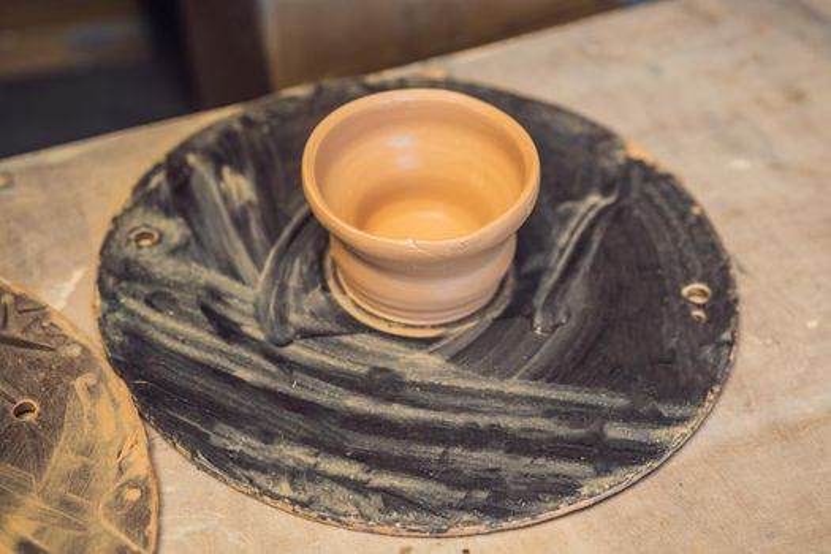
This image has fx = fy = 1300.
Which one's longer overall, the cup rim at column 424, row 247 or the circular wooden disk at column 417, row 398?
The circular wooden disk is physically larger.
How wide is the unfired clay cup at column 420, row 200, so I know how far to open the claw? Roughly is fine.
Around 0.11 m across.
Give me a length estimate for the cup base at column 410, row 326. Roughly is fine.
That's around 0.08 m.
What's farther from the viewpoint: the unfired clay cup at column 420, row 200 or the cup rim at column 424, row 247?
The unfired clay cup is the more distant one.
